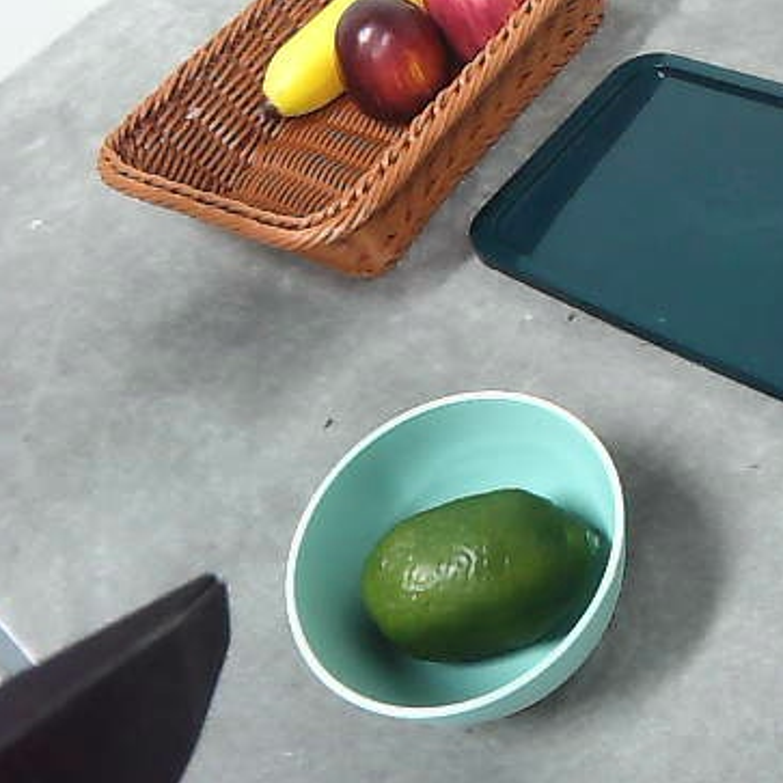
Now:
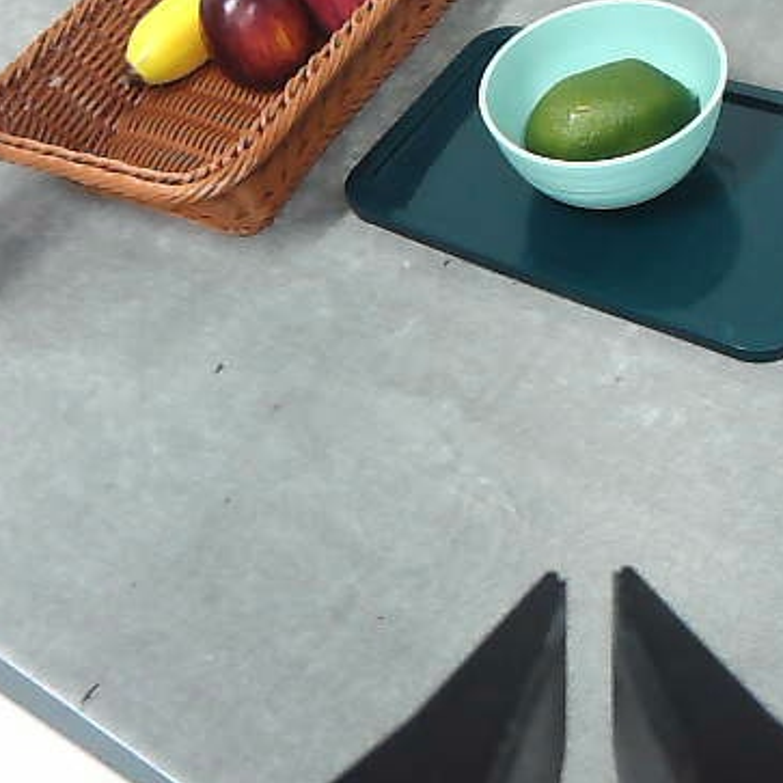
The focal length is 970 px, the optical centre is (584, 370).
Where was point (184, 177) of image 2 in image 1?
[301, 222]
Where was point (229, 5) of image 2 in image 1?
[364, 35]
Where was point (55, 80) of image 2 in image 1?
[192, 112]
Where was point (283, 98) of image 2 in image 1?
[408, 136]
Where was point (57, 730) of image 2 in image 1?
out of view
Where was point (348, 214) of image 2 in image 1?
[472, 259]
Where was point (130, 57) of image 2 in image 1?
[266, 88]
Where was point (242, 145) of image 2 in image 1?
[362, 188]
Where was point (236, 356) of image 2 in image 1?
[346, 411]
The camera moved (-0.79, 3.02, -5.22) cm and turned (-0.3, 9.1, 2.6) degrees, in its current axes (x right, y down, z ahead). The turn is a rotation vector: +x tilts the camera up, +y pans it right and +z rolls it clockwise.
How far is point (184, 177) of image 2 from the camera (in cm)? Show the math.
Match in image 1: (301, 222)
Lens distortion: small
Corrected for the turn = (301, 222) rotated by (0.3, -9.1, -2.6) degrees = (117, 225)
Shift in x = 117 - 184 = -67 px
Pixels from centre = 117 - 584 = -467 px
Depth = (focal length · move right - pixels from centre · move ahead) / shift = (970 · (-0.79) - (-467) · (-5.22)) / (-67) = (-766.3 - 2437.74) / (-67) = -3204.04 / (-67) = 47.8 cm
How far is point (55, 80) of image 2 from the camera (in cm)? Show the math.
Match in image 1: (192, 112)
Lens distortion: small
Corrected for the turn = (192, 112) rotated by (0.3, -9.1, -2.6) degrees = (-15, 108)
Shift in x = -15 - 55 = -70 px
Pixels from centre = -15 - 584 = -599 px
Depth = (focal length · move right - pixels from centre · move ahead) / shift = (970 · (-0.79) - (-599) · (-5.22)) / (-70) = (-766.3 - 3126.78) / (-70) = -3893.08 / (-70) = 55.6 cm
